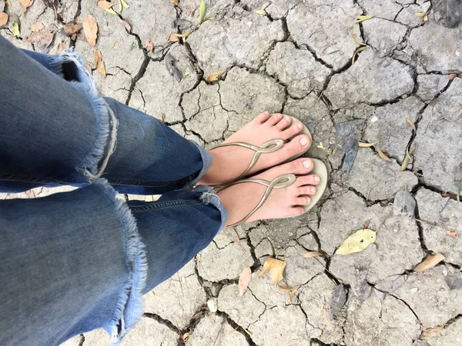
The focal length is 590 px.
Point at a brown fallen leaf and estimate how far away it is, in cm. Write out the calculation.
Location: (429, 262)
Opposite edges: (413, 270), (442, 255)
Span in pixels = √((442 − 413)² + (270 − 255)²) = 33 px
True span ≈ 5.2 cm
Depth = focal length × true span / span in pixels = 590 × 5.2 / 33 = 93.0 cm
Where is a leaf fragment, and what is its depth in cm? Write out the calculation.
Location: (357, 241)
Opposite edges: (336, 254), (375, 232)
Span in pixels = √((375 − 336)² + (254 − 232)²) = 45 px
True span ≈ 7.7 cm
Depth = focal length × true span / span in pixels = 590 × 7.7 / 45 = 101.0 cm
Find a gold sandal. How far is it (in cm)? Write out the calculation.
Location: (282, 184)
Opposite edges: (215, 192), (326, 178)
Span in pixels = √((326 − 215)² + (192 − 178)²) = 112 px
True span ≈ 19.8 cm
Depth = focal length × true span / span in pixels = 590 × 19.8 / 112 = 104.3 cm
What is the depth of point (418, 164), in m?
0.980
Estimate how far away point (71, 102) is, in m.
0.736
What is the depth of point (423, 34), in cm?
99.2
